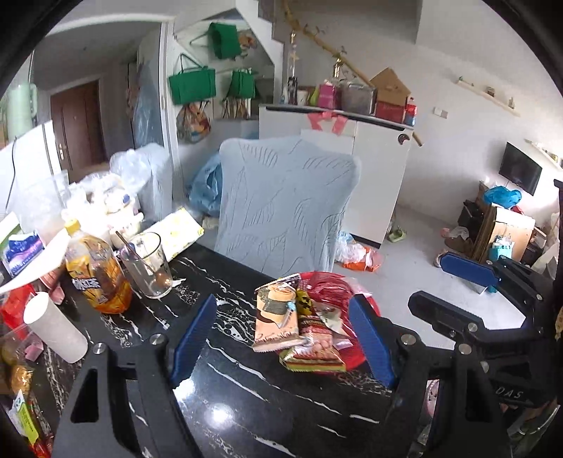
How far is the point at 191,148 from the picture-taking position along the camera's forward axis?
183.0 centimetres

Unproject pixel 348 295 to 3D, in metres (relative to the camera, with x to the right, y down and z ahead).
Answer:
(0.078, 0.065, 0.234)

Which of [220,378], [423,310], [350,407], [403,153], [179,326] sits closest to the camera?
[179,326]

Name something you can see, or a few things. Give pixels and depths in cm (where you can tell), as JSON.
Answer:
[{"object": "orange drink bottle", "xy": [95, 270]}, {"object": "spoon", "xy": [147, 263], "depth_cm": 31.3}, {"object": "light blue cover", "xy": [285, 208], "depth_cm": 62.2}, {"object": "white paper cup", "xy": [56, 326]}, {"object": "beige biscuit pack", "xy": [275, 317], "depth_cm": 24.8}]

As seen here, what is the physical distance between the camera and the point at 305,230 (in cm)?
61.0

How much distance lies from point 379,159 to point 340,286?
4.444 feet

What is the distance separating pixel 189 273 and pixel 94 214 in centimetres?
28.2

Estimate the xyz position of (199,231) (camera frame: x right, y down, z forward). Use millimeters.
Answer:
(-191, -17, 483)

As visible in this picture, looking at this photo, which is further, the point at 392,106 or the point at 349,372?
the point at 392,106

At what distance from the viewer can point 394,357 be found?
6.3cm

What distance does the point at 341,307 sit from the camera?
23.4cm

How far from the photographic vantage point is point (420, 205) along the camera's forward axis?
2.221 metres

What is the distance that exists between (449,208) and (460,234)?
19.09 inches

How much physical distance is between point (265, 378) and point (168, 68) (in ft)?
6.902

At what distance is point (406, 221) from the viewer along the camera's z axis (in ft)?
6.773

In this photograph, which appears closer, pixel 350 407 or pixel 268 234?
pixel 350 407

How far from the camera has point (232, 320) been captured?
1.126 ft

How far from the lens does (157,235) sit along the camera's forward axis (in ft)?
1.143
